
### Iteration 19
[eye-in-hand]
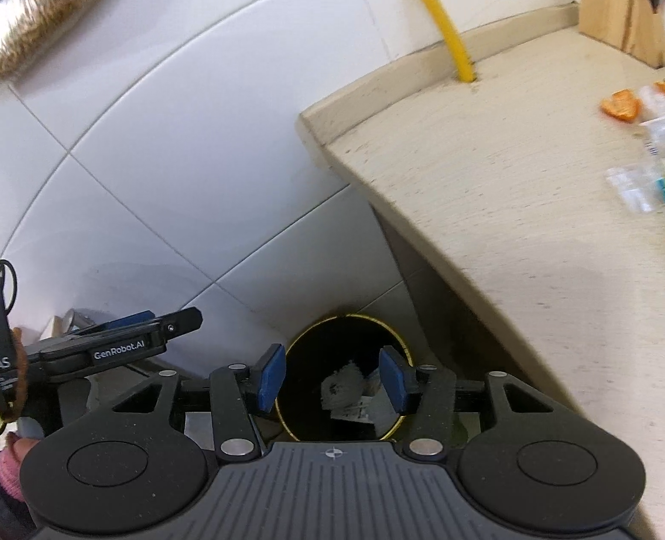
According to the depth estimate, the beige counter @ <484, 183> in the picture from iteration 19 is 214 mm from the camera.

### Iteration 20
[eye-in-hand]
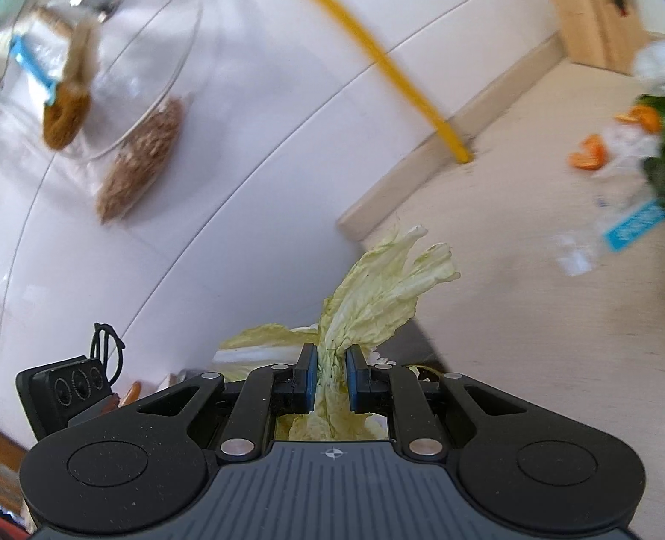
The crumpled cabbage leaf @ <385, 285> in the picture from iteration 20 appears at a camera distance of 141 mm.
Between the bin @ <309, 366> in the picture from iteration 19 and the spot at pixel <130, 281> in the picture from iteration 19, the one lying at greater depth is the bin @ <309, 366> in the picture from iteration 19.
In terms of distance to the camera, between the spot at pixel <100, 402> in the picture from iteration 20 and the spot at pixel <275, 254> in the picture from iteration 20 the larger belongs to the spot at pixel <275, 254> in the picture from iteration 20.
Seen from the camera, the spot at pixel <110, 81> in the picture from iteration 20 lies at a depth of 272 mm.
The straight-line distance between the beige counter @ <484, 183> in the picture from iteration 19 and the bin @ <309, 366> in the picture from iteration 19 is 463 mm.
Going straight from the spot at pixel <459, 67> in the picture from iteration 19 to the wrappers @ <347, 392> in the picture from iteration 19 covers 579 mm.
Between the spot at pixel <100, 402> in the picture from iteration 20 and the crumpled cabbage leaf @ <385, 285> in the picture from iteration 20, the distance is 225 mm.
